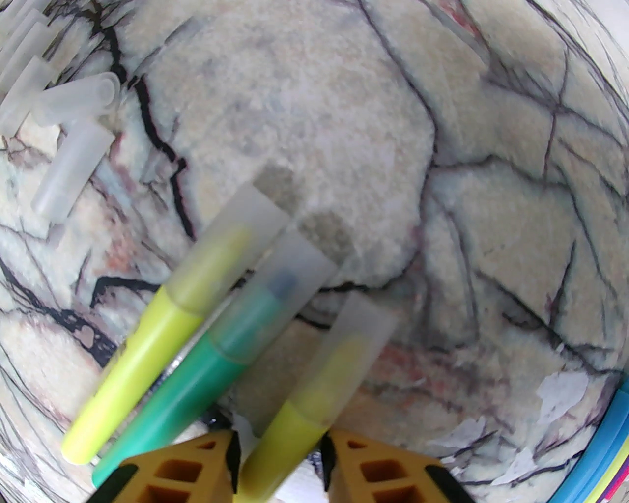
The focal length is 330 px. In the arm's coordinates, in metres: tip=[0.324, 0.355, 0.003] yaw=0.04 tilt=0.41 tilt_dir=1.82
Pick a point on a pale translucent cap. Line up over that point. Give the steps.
Pale translucent cap: at (230, 245)
Spot straight below the gripper: (291, 418)
Offset right in the picture ≈ -0.014 m
Offset up in the picture ≈ 0.052 m
Picture right, in the arm's axes = (cos(yaw), sin(yaw)) = (cos(0.04), sin(0.04)) = (0.999, 0.040)
Picture up, in the arm's axes = (-sin(yaw), cos(yaw)) = (-0.040, 0.999)
Move = offset right · picture right + offset up · picture up = -0.014 · (0.999, 0.040) + 0.052 · (-0.040, 0.999) = (-0.016, 0.051) m
New position = tip + move = (0.324, 0.355) + (-0.016, 0.051) = (0.308, 0.406) m
Length of the move = √((-0.016)² + 0.051²) = 0.053 m
Lined up before moving (within 0.02 m)? 0.053 ≥ 0.02, so no
